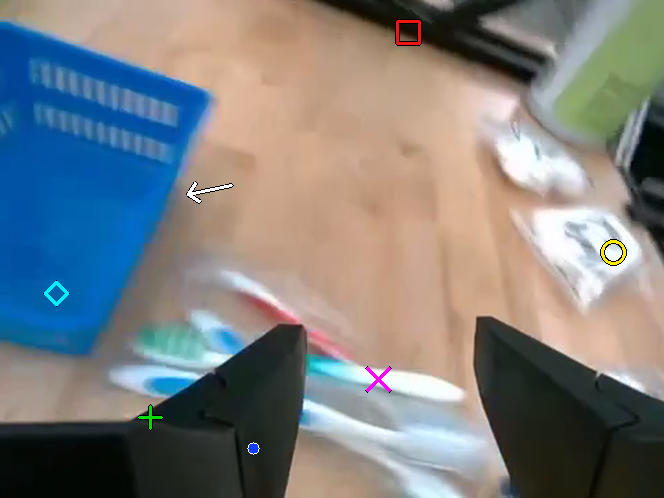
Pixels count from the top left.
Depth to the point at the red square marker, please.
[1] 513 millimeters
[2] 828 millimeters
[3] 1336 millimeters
1
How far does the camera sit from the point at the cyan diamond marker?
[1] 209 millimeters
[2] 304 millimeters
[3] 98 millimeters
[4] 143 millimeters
1
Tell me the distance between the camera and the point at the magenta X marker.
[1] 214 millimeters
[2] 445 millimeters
1
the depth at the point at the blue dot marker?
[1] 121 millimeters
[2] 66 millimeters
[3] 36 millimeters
2
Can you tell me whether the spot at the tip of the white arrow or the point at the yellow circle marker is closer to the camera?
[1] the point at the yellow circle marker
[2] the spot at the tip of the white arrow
2
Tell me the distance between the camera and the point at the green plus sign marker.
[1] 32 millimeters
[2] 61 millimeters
2
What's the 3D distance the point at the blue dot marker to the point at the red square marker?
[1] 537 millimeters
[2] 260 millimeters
1
